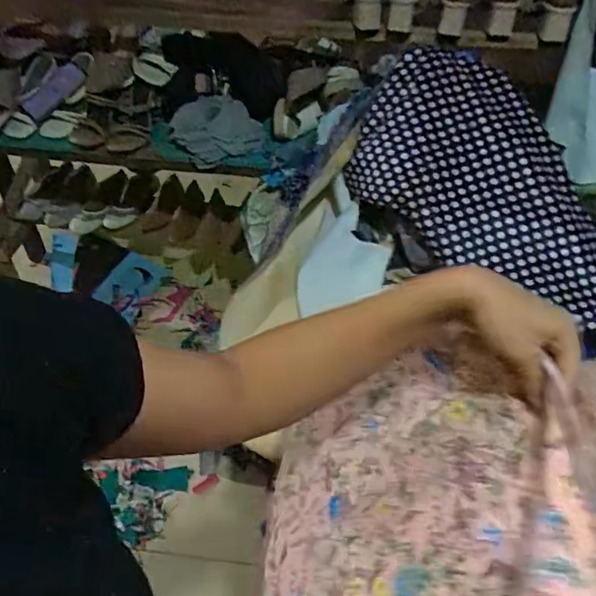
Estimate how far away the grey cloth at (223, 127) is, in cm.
131.2
